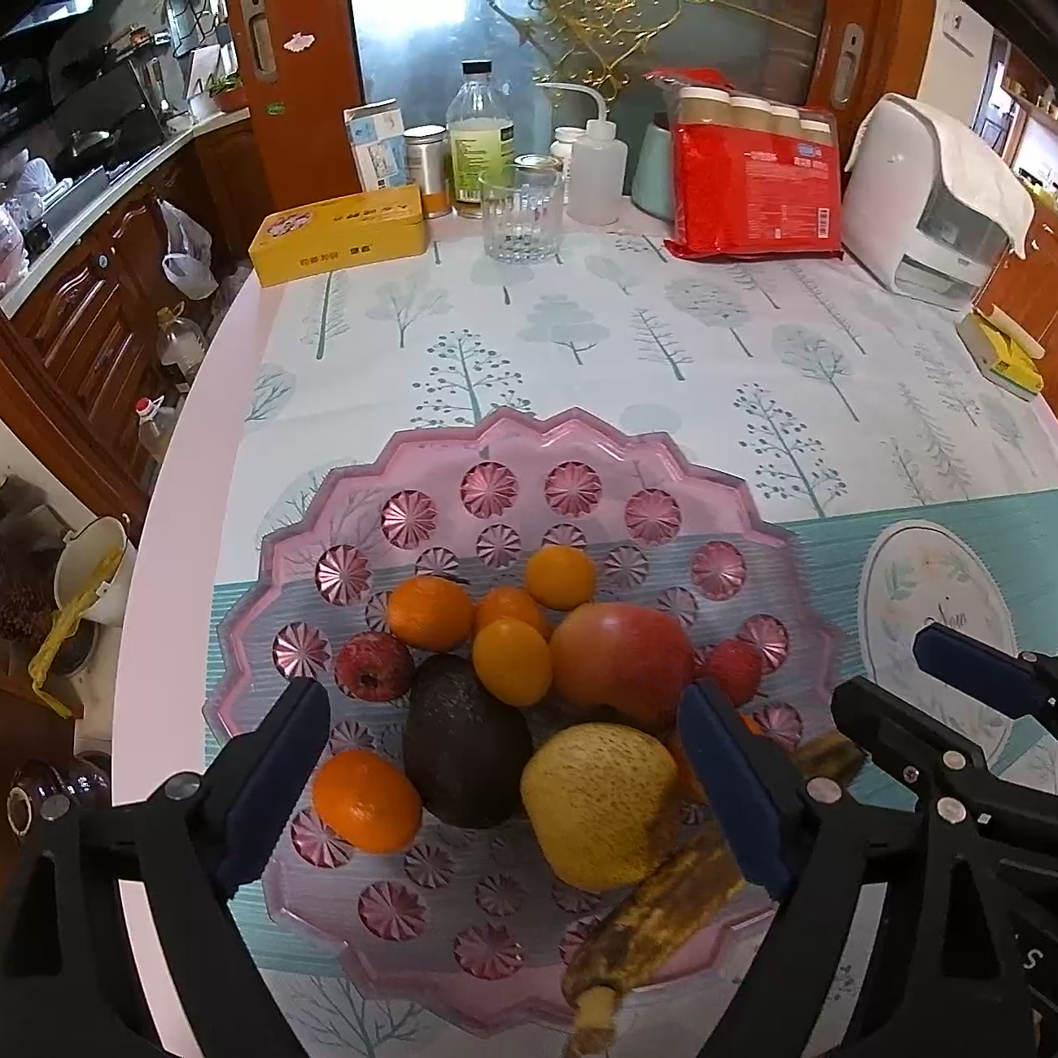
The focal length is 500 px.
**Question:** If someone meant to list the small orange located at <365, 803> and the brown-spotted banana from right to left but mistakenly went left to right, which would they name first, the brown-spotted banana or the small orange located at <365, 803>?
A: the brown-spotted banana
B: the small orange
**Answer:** B: the small orange

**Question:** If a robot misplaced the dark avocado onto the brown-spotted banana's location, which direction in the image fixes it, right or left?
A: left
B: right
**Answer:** A: left

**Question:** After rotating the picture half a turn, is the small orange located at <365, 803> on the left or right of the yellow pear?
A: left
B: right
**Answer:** B: right

